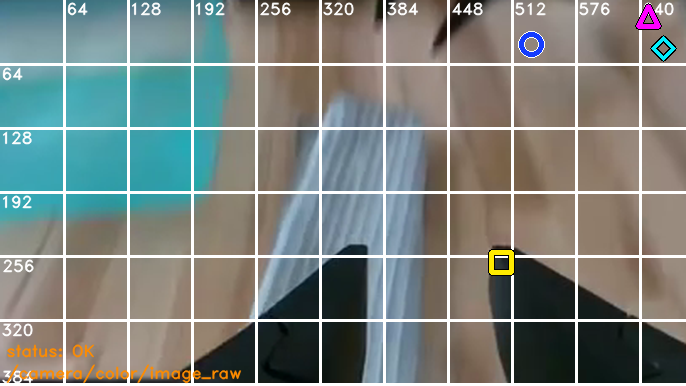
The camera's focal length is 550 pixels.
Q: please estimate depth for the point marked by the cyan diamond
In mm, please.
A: 424
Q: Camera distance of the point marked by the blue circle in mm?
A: 446
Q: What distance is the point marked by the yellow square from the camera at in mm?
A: 96
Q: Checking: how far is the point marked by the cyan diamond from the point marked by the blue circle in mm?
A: 106
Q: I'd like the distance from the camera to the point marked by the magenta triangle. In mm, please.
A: 460
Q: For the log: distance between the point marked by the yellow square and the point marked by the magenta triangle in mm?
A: 470
